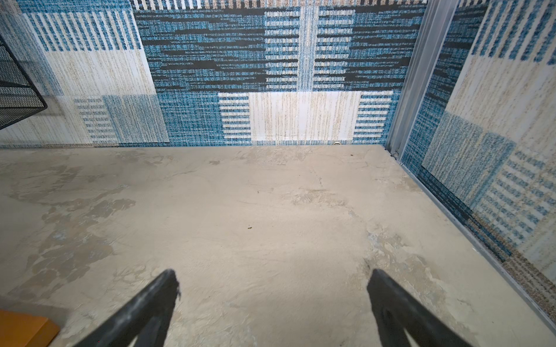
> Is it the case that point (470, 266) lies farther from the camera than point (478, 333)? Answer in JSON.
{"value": true}
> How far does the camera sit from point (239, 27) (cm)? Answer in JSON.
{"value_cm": 38.5}
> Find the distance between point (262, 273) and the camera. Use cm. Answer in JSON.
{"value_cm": 22.4}
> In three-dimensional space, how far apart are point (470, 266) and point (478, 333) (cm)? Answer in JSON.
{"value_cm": 7.2}
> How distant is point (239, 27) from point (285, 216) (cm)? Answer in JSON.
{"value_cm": 35.3}
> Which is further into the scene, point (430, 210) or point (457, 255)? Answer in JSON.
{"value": "point (430, 210)"}
